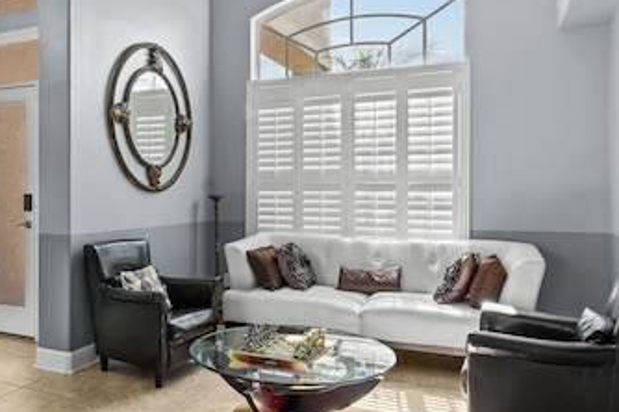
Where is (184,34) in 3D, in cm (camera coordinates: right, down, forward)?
(-124, -167, 519)

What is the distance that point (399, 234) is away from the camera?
16.5 ft

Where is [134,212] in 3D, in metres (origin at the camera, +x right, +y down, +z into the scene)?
(-1.51, 0.06, 4.46)

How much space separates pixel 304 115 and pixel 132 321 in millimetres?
2673

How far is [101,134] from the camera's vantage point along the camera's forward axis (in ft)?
13.3

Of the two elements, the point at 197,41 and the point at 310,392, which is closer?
the point at 310,392

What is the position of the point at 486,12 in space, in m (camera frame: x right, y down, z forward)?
(1.43, -1.63, 4.92)

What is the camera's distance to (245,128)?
5.52 metres

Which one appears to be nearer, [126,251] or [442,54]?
[126,251]

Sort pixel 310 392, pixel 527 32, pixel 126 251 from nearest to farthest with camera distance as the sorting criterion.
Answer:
pixel 310 392
pixel 126 251
pixel 527 32

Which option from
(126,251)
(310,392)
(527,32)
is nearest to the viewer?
(310,392)

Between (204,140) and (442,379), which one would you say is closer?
(442,379)

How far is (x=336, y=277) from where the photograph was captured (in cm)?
494

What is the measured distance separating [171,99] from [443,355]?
10.4ft

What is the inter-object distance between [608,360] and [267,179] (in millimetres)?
3431

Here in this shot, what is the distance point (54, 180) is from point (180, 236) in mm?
1601

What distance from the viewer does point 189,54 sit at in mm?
5289

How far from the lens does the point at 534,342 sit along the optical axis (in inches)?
105

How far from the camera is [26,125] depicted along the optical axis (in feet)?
14.9

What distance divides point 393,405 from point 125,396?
170 centimetres

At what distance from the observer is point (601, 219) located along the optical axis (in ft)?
15.3

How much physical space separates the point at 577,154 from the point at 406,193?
130 centimetres

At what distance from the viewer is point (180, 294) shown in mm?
4190
